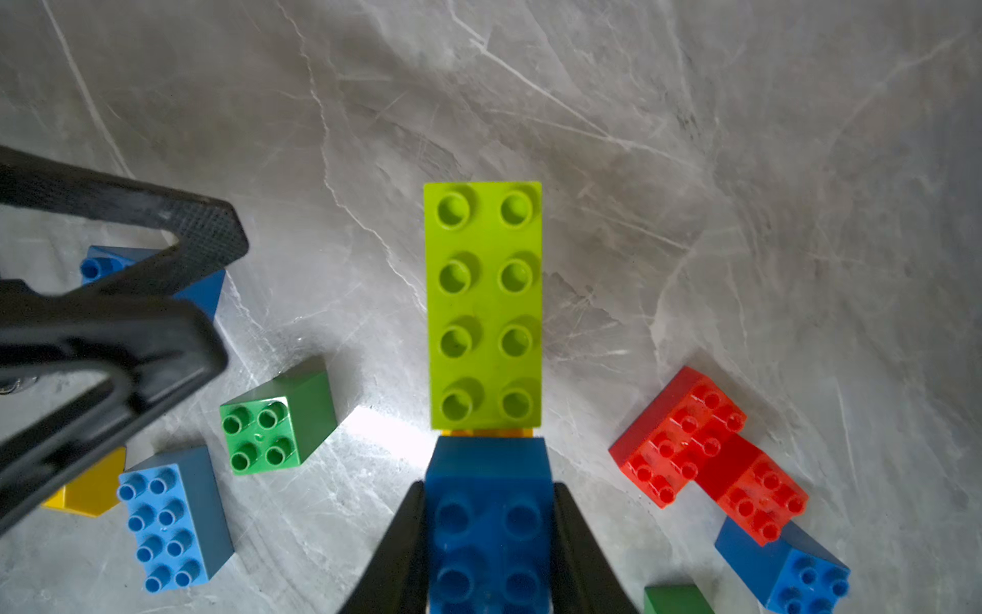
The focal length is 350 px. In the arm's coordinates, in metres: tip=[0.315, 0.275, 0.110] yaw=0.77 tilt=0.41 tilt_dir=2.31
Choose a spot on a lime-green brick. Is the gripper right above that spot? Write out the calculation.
Lime-green brick: at (482, 218)
Spot straight below the gripper: (491, 503)
Gap right in the image ≈ -0.003 m
Gap up in the image ≈ 0.071 m
Image right, in the arm's axes = (cos(yaw), sin(yaw)) = (cos(0.77), sin(0.77)) = (0.718, 0.696)
Image up, in the arm's axes = (-sin(yaw), cos(yaw)) = (-0.696, 0.718)
Move = gap right × image right + gap up × image up = -0.003 × (0.718, 0.696) + 0.071 × (-0.696, 0.718) = (-0.052, 0.049) m
Goal = tip + move = (0.315, 0.275) + (-0.052, 0.049) = (0.263, 0.324) m
Distance to move = √((-0.052)² + 0.049²) = 0.071 m
Lined up (within 0.02 m)? 0.071 ≥ 0.02, so no
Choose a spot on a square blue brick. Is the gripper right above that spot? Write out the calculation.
Square blue brick: at (793, 574)
Spot straight below the gripper: (491, 503)
Gap right in the image ≈ 0.145 m
Gap up in the image ≈ -0.072 m
Image right, in the arm's axes = (cos(yaw), sin(yaw)) = (cos(0.77), sin(0.77)) = (0.718, 0.696)
Image up, in the arm's axes = (-sin(yaw), cos(yaw)) = (-0.696, 0.718)
Move = gap right × image right + gap up × image up = 0.145 × (0.718, 0.696) + (-0.072) × (-0.696, 0.718) = (0.154, 0.049) m
Goal = tip + move = (0.315, 0.275) + (0.154, 0.049) = (0.469, 0.324) m
Distance to move = √(0.154² + 0.049²) = 0.162 m
Lined up (within 0.02 m)? 0.162 ≥ 0.02, so no
